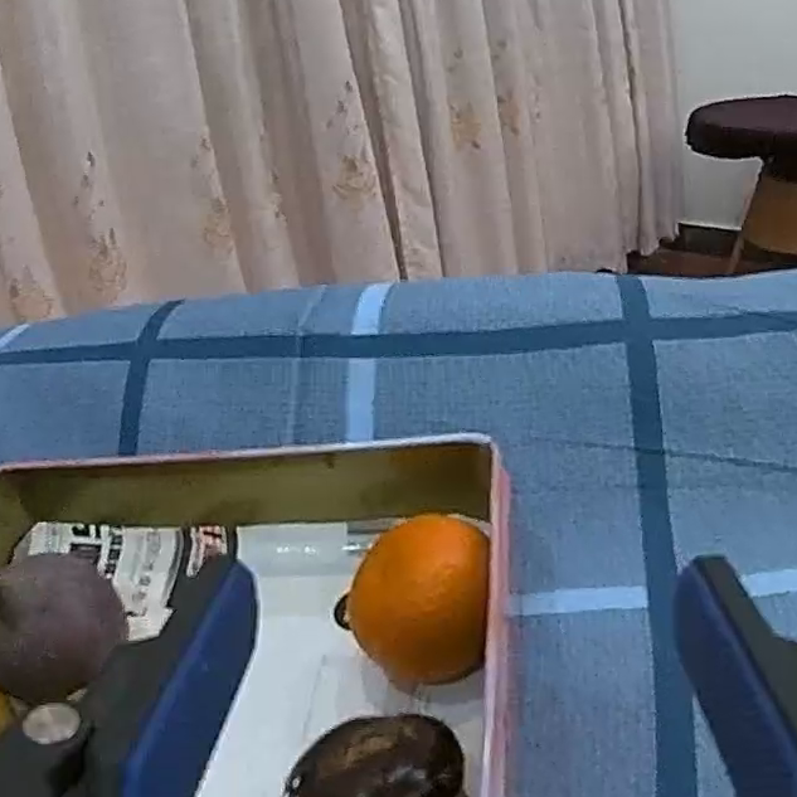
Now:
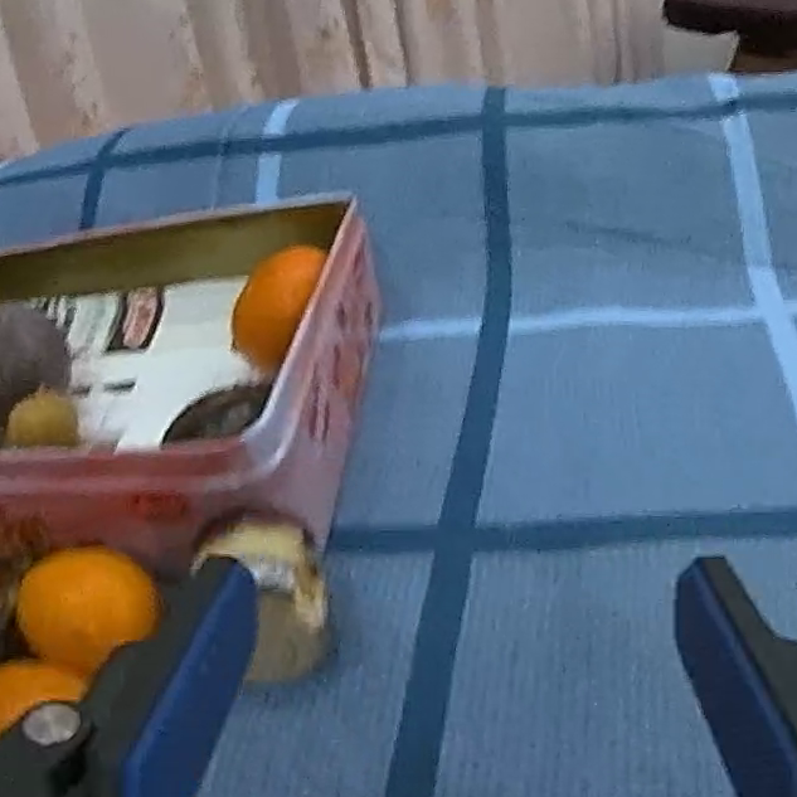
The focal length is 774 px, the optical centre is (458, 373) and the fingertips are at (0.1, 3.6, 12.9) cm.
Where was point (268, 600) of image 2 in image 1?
out of view
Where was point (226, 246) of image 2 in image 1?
[317, 484]
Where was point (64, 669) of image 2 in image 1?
out of view
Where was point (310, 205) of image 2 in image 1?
[429, 444]
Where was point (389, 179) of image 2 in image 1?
[514, 399]
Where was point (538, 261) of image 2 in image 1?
[700, 507]
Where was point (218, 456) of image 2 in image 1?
out of view
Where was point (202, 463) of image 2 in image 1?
out of view
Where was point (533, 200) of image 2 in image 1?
[690, 430]
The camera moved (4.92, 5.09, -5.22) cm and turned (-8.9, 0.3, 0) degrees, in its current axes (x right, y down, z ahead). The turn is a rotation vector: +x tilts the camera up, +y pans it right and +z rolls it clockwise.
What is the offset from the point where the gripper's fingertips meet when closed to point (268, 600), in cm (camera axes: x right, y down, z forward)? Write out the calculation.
Same point in image 1: out of view, so can't triangulate
Estimated depth ≈ 16.2 cm
Right of the camera ≈ -4.2 cm
Down from the camera ≈ 5.0 cm
Offset = (right, down, depth) − fingertips = (-4.2, 5.0, 16.2) − (0.1, 3.6, 12.9) = (-4.3, 1.4, 3.3) cm
Would closing now pinch that exact spot? no
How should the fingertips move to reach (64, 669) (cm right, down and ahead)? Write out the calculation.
Same point in image 1: out of view, so can't triangulate
Estimated depth ≈ 15.3 cm
Right of the camera ≈ -9.1 cm
Down from the camera ≈ 6.9 cm
Offset = (right, down, depth) − fingertips = (-9.1, 6.9, 15.3) − (0.1, 3.6, 12.9) = (-9.2, 3.3, 2.4) cm
Would closing now pinch that exact spot? no
